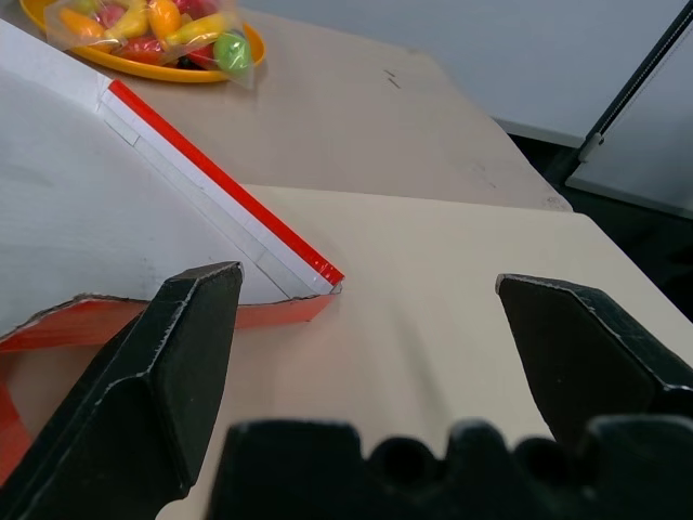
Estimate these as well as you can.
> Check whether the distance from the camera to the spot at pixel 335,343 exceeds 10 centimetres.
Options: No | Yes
Yes
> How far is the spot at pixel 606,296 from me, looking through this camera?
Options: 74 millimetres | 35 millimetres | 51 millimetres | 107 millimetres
74 millimetres
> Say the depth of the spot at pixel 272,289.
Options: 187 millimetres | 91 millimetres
187 millimetres
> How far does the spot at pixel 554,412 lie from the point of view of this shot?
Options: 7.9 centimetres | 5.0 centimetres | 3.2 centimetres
7.9 centimetres
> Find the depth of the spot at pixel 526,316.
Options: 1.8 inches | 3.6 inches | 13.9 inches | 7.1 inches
3.6 inches
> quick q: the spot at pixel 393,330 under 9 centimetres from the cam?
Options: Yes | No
No
